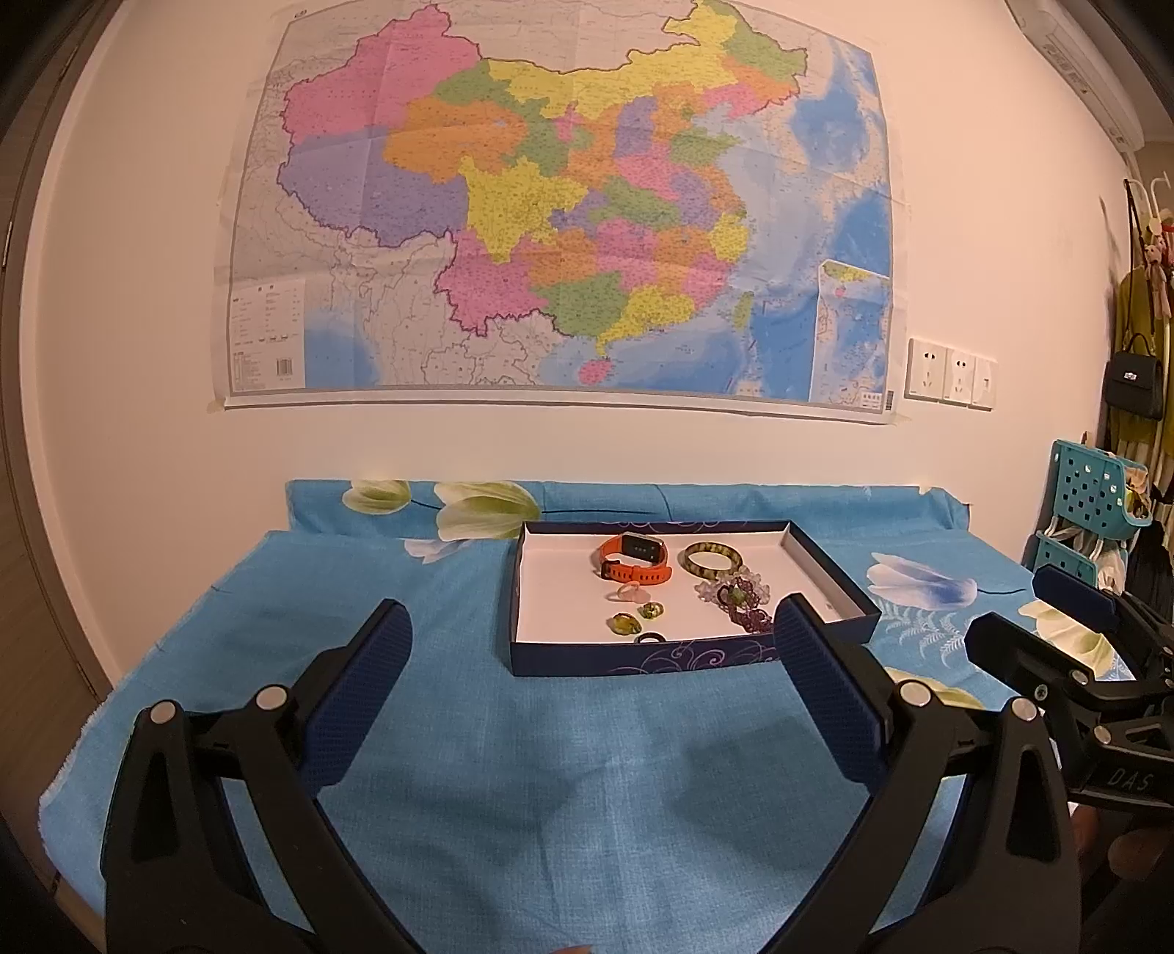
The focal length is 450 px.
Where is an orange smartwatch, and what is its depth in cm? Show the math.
Position in the image: (633, 544)
Edges: (598, 555), (667, 561)
Apparent size = sqrt((667 - 598)^2 + (561 - 555)^2) = 69 px
Real size ≈ 6.8 cm
Distance = focal length * real size / apparent size = 450 * 6.8 / 69 = 44.3 cm
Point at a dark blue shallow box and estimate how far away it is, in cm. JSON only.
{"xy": [560, 604], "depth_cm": 36.9}
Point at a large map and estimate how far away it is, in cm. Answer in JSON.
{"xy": [507, 197], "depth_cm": 42.7}
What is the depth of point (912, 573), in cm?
41.5
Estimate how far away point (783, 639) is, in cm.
10.3
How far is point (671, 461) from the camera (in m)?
0.538
